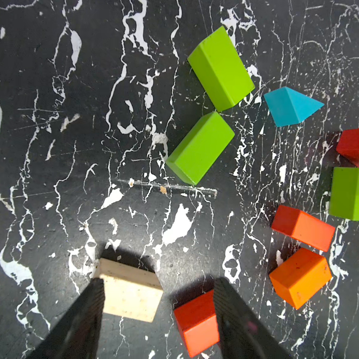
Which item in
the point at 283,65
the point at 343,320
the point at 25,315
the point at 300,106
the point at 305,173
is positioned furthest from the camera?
the point at 343,320

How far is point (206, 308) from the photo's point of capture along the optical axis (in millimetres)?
209

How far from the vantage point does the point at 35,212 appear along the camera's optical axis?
0.531 feet

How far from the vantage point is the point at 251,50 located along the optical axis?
224mm

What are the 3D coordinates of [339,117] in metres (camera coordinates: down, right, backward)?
(-0.074, 0.203, -0.278)

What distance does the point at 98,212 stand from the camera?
181mm

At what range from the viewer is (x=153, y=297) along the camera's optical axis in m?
0.176

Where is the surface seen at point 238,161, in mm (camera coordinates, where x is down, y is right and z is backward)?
(-18, 63, -230)

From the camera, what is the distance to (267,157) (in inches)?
9.60

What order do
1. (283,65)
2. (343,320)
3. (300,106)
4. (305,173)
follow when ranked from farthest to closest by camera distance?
1. (343,320)
2. (305,173)
3. (283,65)
4. (300,106)

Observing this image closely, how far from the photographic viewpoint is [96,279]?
0.090m

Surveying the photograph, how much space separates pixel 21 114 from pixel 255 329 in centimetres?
20.0

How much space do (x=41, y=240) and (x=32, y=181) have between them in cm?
4.9

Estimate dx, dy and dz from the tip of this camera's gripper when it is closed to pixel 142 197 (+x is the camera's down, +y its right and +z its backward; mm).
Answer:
(-33, -28, -99)

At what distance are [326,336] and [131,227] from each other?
12.70 inches

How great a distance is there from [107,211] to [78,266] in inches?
2.11

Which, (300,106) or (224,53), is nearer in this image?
(224,53)

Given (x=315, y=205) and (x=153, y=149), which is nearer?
(x=153, y=149)

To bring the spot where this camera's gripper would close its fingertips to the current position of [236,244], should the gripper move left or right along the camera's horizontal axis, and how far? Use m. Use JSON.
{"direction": "right", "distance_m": 0.072}

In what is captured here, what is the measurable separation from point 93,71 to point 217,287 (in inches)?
7.11

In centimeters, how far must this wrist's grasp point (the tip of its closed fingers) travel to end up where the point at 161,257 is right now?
11.5

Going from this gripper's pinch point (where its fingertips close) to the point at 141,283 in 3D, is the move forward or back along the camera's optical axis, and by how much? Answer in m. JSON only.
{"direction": "forward", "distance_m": 0.078}

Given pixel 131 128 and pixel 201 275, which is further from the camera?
pixel 201 275

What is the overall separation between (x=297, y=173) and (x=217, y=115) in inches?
5.67

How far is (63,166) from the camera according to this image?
0.167 metres

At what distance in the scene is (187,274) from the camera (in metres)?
0.220

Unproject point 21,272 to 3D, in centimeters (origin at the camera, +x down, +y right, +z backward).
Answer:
(7.5, -13.7, -16.1)
